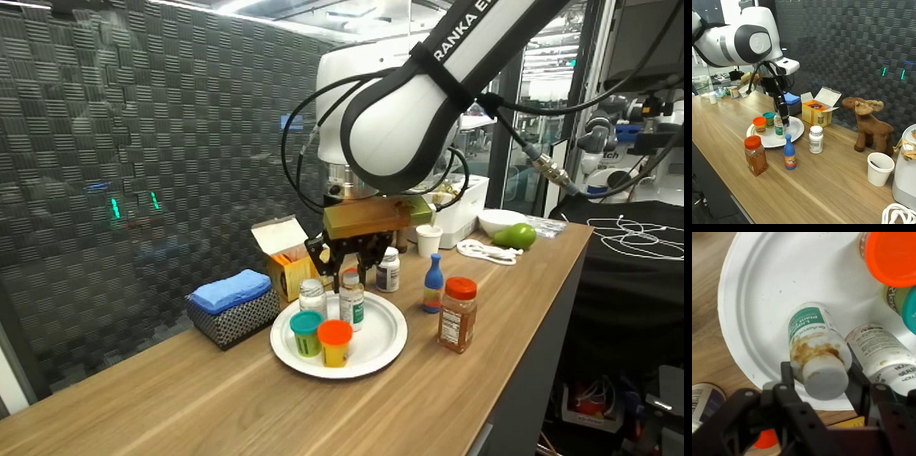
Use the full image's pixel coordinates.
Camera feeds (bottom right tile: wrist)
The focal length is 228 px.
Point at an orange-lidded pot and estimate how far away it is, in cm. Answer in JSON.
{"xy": [910, 256], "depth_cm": 14.4}
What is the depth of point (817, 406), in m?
0.251
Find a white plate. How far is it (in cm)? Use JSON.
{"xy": [763, 294], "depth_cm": 20.5}
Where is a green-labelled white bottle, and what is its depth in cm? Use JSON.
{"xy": [810, 334], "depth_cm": 15.7}
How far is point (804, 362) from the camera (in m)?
0.147
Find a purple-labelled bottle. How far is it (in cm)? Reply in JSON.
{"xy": [694, 409], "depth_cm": 21.8}
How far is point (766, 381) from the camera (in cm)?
22.8
